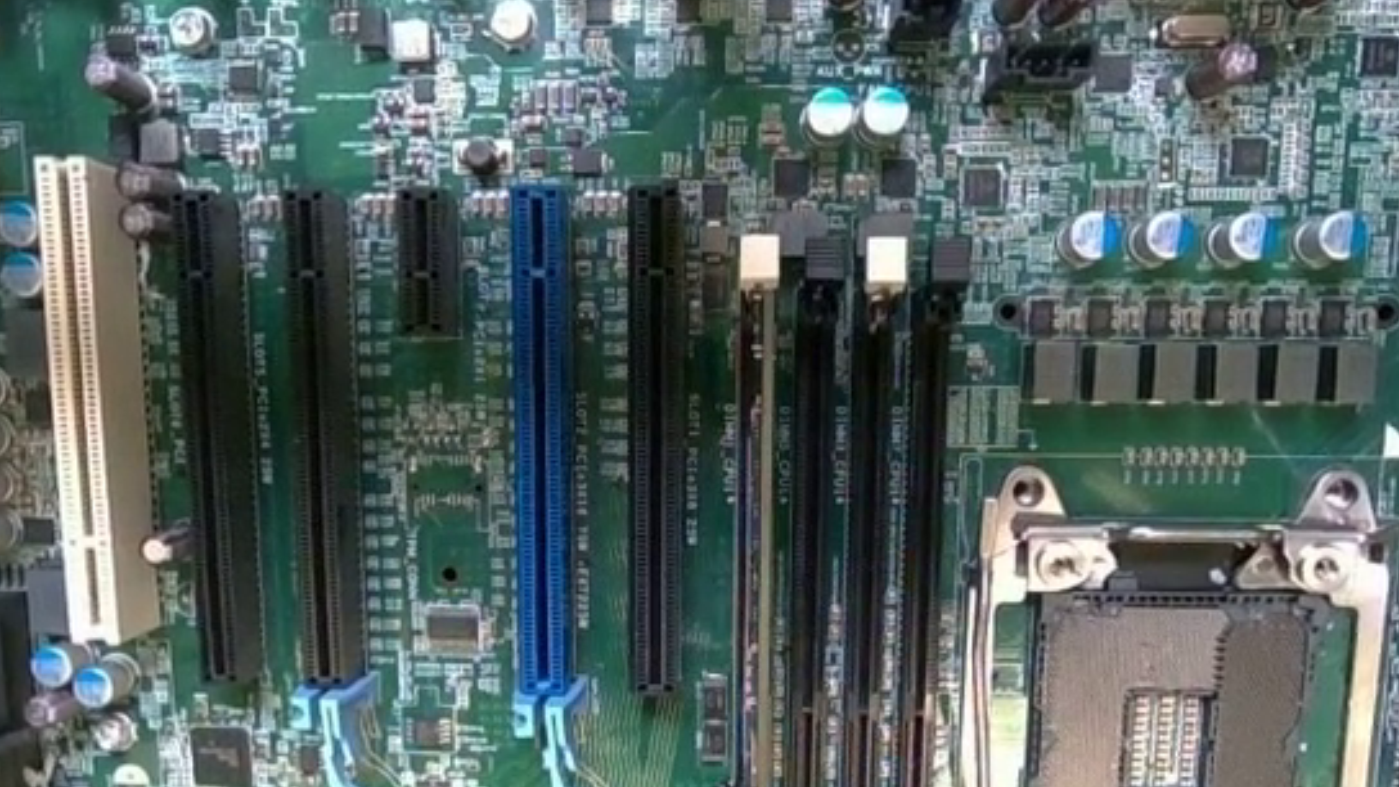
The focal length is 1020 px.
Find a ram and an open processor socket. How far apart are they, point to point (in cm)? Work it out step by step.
Ram: pixel (747, 538), depth ≈ 18.8 cm
Open processor socket: pixel (1171, 726), depth ≈ 18.9 cm
Difference in the image plane ≈ 8.7 cm
Depth difference = 18.9 - 18.8 = 0.1 cm
Total distance = sqrt(difference in the image plane^2 + depth difference^2) = sqrt(8.7^2 + 0.1^2) = 8.7 cm
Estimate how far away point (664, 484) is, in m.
0.184
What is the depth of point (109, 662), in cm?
19.6
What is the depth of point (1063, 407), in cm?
18.3
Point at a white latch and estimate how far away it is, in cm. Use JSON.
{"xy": [757, 258], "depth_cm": 16.4}
